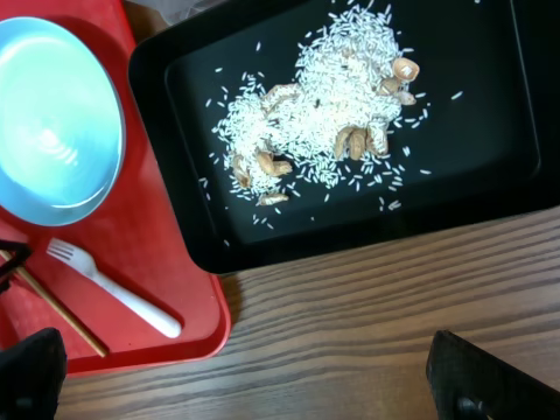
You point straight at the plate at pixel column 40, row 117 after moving 197 millimetres to the left and 2 millimetres up.
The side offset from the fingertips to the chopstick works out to 212 millimetres to the left.
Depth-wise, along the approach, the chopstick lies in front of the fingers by 257 millimetres.
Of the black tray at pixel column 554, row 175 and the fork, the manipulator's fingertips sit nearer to the black tray.
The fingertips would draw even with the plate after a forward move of 288 millimetres.
